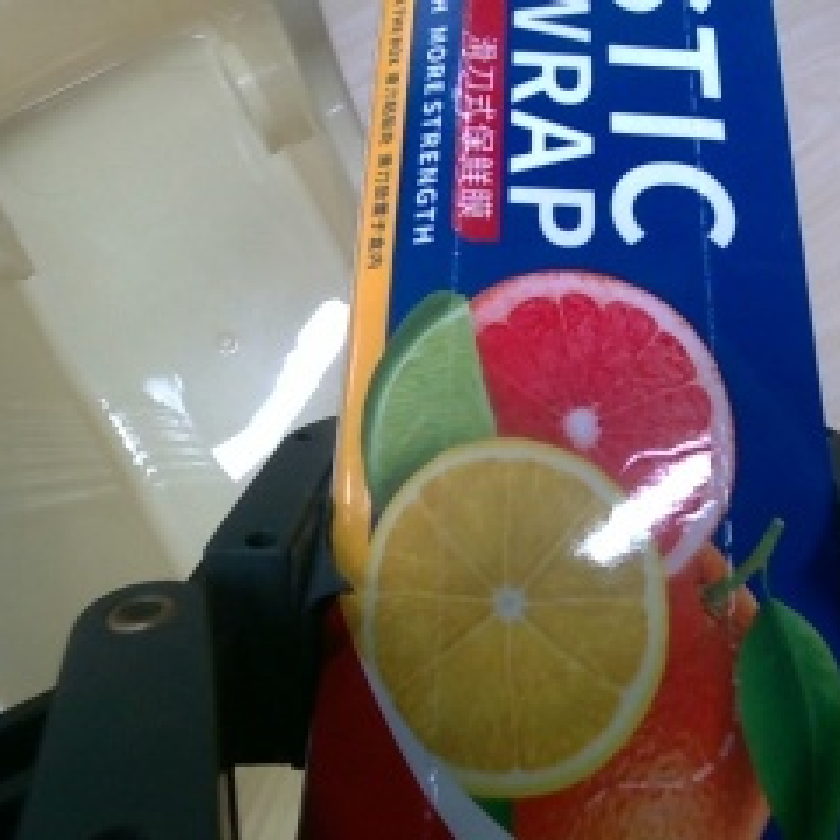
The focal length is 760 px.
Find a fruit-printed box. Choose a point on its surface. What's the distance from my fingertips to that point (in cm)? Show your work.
Where the fingertips would meet: pixel (548, 470), depth ≈ 11.4 cm
Fruit-printed box: pixel (589, 680), depth ≈ 7.5 cm
Forward = object depth − fingertip depth = 7.5 − 11.4 = -3.9 cm
Right of the fingertips ≈ 0.1 cm
Down from the fingertips ≈ 1.8 cm
Total distance = √(forward² + right² + down²) = √((-3.9)² + 0.1² + 1.8²) = 4.3 cm
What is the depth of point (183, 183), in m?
0.356
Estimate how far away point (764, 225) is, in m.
0.092
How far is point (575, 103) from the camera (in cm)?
9.6
